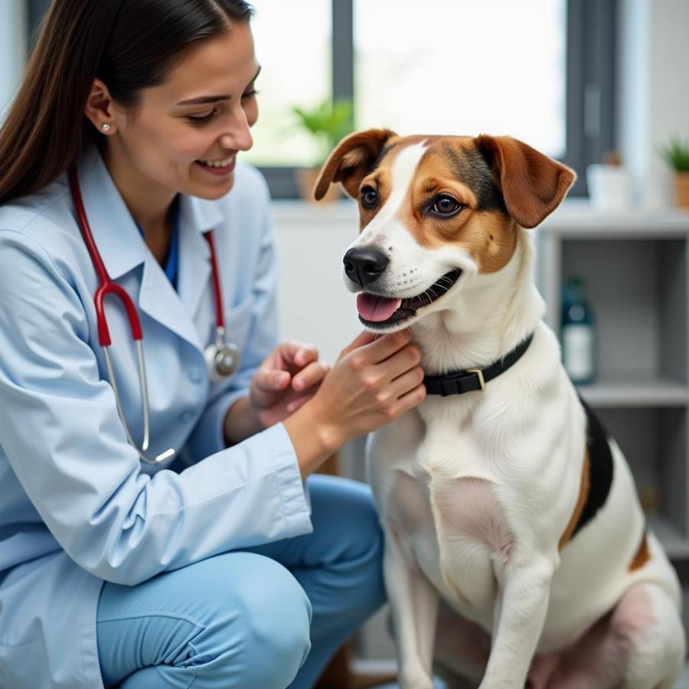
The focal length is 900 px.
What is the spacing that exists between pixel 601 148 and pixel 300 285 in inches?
42.1

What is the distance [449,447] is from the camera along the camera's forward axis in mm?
1295

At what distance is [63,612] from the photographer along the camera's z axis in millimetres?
1278

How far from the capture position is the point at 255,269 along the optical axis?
170 cm

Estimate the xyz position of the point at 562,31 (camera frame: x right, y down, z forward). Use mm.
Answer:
(677, -971, 2795)

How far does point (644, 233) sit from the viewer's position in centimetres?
226

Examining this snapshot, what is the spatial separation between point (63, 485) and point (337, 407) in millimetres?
397

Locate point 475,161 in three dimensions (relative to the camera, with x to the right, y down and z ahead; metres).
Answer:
(0.19, -0.26, 1.28)

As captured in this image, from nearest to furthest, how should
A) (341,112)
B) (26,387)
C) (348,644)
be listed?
(26,387) < (348,644) < (341,112)

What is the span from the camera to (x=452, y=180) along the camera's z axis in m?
1.25

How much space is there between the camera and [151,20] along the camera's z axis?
1.27 meters

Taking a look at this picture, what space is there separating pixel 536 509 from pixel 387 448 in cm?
24

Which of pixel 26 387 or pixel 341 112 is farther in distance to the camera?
pixel 341 112

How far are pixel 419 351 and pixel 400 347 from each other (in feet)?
0.12

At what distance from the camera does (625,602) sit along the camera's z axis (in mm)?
1475

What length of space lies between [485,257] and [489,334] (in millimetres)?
125

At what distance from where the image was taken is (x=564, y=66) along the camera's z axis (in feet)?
9.23

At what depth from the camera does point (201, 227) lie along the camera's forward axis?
1547 mm

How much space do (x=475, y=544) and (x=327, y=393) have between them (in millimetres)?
310

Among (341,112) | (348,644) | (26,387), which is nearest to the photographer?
(26,387)

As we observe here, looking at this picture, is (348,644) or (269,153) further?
(269,153)

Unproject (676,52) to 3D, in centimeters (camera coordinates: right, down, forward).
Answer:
(93, -82, 252)

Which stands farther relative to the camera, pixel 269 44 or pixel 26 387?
pixel 269 44
